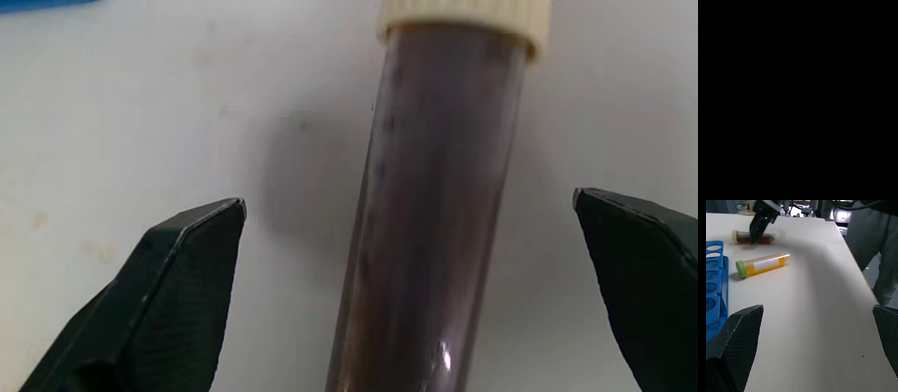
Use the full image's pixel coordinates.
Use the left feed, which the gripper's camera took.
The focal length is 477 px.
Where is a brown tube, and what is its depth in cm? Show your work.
Position in the image: (441, 204)
Edge pixels: (358, 199), (496, 219)
Span in the image = sqrt((496 - 358)^2 + (219 - 199)^2) = 139 px
Real span: about 2.8 cm
Depth = focal length * real span / span in the image = 477 * 2.8 / 139 = 9.6 cm
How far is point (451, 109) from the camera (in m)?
0.09
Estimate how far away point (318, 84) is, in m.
0.12
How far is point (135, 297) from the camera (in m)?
0.06
